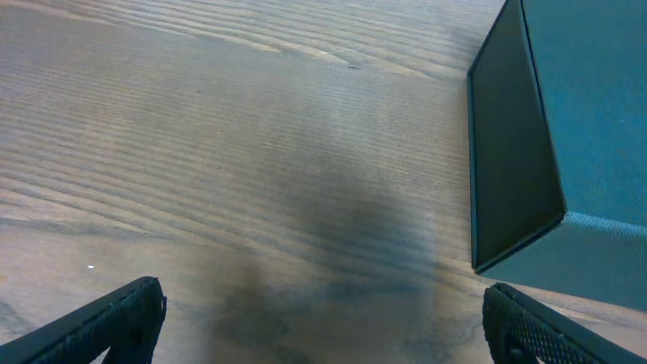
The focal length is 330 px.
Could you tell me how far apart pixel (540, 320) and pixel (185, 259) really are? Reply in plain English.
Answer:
The Euclidean distance from pixel (540, 320) to pixel (185, 259) measures 6.8 in.
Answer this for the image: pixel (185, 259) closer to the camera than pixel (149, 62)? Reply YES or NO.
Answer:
YES
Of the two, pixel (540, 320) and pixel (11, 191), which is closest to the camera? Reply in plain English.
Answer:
Between pixel (540, 320) and pixel (11, 191), the one more in the foreground is pixel (540, 320).
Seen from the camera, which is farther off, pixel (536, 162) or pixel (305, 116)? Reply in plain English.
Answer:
Of the pair pixel (536, 162) and pixel (305, 116), the one farther out is pixel (305, 116).
